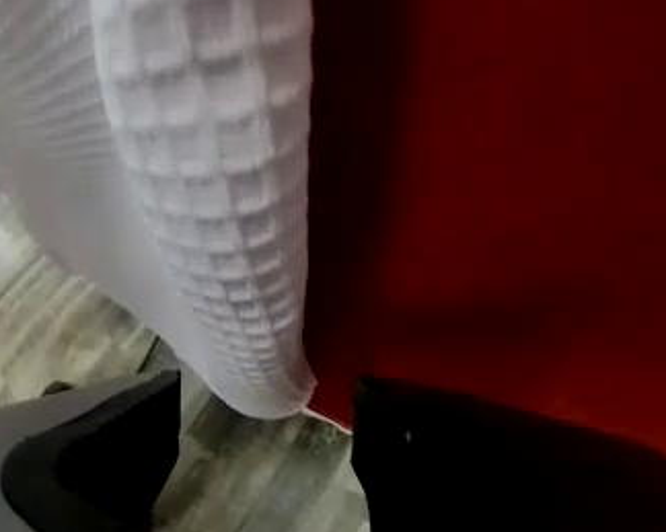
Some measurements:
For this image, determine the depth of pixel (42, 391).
around 57.2 centimetres
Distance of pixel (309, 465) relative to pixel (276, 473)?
around 6.9 centimetres
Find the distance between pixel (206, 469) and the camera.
around 56.9 centimetres
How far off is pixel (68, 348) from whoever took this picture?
around 64.6 centimetres
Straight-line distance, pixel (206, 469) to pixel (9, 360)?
around 66.8 centimetres
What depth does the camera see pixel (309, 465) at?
around 60.5 centimetres
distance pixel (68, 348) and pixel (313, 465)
around 69.2 centimetres
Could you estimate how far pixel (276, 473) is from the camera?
around 58.9 centimetres
